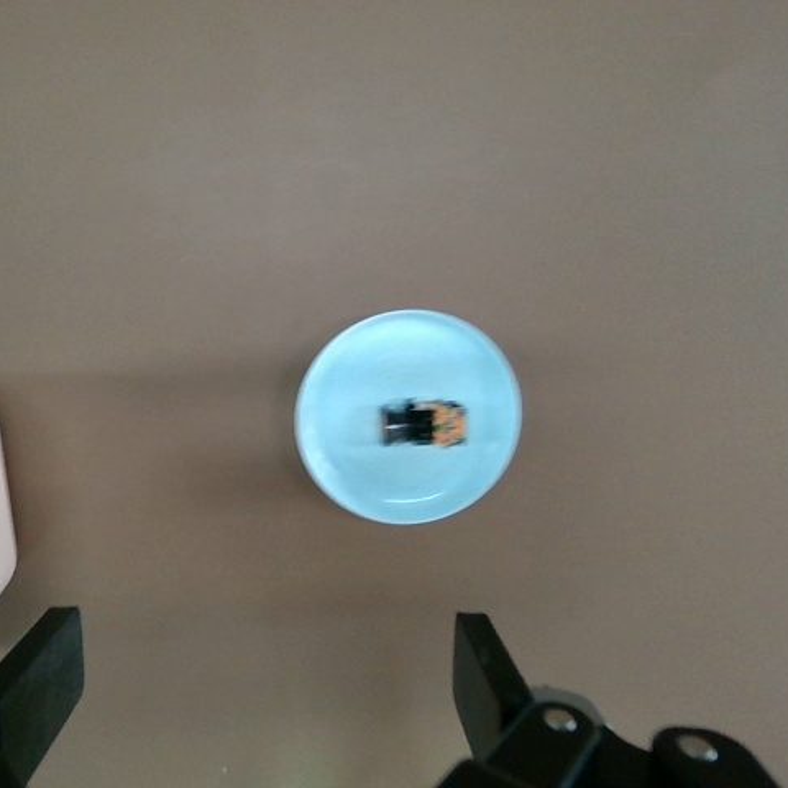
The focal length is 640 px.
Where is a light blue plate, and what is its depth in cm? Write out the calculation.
Pixel: (412, 353)
Opposite edges: (296, 417), (519, 417)
Apparent size = 519 - 296 = 223 px
True size ≈ 18.8 cm
Depth = focal length * true size / apparent size = 640 * 18.8 / 223 = 54.0 cm
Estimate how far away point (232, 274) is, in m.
0.53
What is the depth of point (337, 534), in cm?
57.4
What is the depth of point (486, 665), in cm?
12.2
